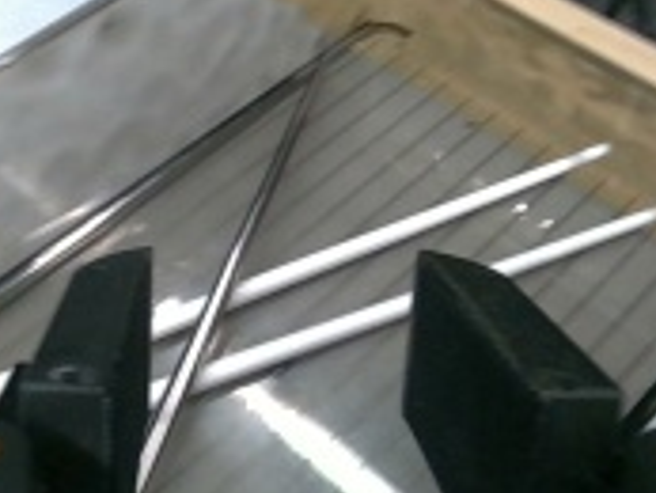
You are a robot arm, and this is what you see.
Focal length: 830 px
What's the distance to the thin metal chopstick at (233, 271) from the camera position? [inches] That's 9.3 in.
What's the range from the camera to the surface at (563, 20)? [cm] Its depth is about 26.3 cm.
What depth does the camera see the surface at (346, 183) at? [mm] It's about 260 mm away.
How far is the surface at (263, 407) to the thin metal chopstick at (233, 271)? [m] Around 0.042 m, point to point.
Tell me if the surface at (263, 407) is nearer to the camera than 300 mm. yes
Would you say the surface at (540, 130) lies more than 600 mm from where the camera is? no
